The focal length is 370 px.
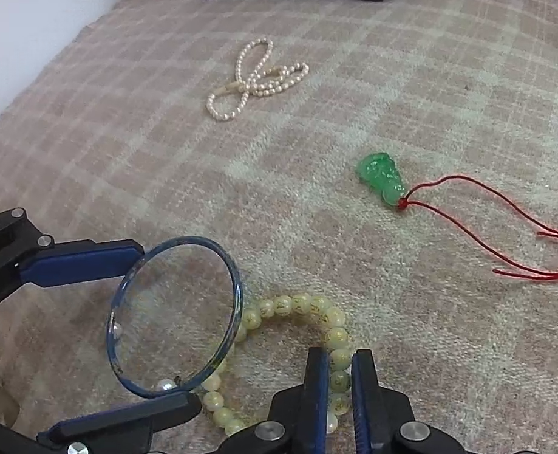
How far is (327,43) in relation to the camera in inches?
9.42

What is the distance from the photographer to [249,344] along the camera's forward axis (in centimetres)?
14.1

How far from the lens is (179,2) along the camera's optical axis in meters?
0.378

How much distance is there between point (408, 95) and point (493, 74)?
60 millimetres

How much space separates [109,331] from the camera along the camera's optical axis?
0.526ft

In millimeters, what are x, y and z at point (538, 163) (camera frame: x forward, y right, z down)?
(145, 121, -33)

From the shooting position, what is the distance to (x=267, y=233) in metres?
0.165

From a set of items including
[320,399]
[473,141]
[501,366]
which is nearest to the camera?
[320,399]

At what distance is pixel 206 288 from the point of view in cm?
16.0

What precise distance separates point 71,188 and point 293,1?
241mm

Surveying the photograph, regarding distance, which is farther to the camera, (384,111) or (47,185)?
(47,185)

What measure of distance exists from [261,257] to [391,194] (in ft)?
0.202

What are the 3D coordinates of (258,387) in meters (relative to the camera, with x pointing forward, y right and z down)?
(0.131, -0.009, 0.059)

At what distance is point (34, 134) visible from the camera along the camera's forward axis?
1.022 ft

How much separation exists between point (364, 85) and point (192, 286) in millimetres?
144

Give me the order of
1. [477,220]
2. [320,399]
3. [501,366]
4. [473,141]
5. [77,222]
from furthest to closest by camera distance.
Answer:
[77,222], [473,141], [477,220], [501,366], [320,399]

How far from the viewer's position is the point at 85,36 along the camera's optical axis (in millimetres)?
426

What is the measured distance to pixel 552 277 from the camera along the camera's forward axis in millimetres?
116

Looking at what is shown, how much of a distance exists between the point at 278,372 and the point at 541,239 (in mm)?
119

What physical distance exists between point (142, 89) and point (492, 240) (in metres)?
0.269

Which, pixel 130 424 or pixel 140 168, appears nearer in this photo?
pixel 130 424

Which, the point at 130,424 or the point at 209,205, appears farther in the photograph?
the point at 209,205

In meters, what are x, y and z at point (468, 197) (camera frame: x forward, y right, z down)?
(0.146, 0.081, -0.014)
